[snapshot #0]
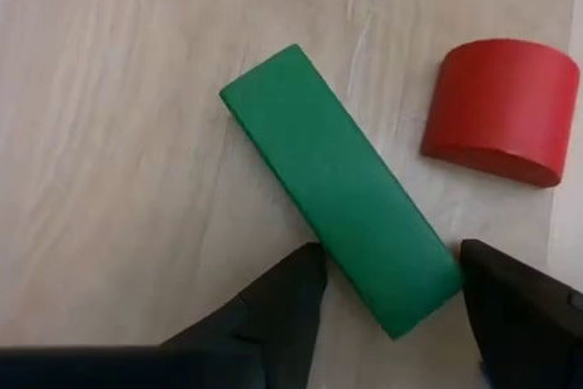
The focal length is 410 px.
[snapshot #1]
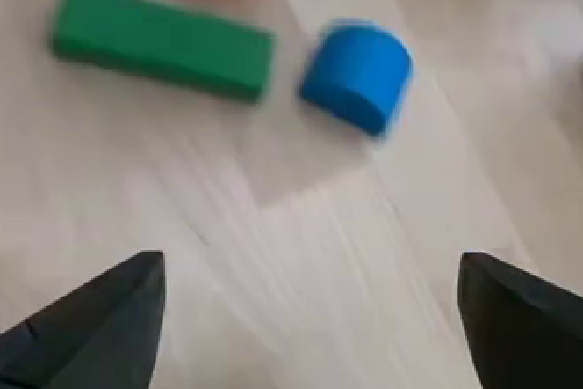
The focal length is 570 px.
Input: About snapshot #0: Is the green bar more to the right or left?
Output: right
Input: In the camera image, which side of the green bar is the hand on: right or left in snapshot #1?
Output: right
